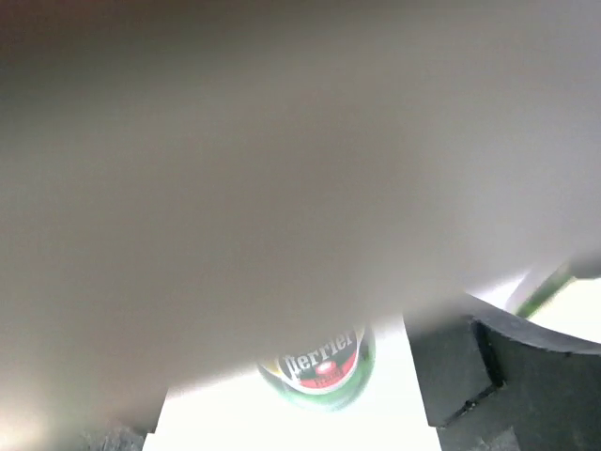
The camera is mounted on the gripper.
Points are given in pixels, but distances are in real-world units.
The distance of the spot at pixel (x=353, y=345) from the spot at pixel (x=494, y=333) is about 99 millimeters.
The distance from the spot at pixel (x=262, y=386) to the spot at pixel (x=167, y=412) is 71 millimeters.
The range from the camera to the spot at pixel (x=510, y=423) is 69 millimeters.
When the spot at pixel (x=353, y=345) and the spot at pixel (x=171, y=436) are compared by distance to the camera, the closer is the spot at pixel (x=353, y=345).
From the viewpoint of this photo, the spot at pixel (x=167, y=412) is 264 millimeters away.
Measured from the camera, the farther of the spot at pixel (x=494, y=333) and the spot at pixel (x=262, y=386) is the spot at pixel (x=262, y=386).
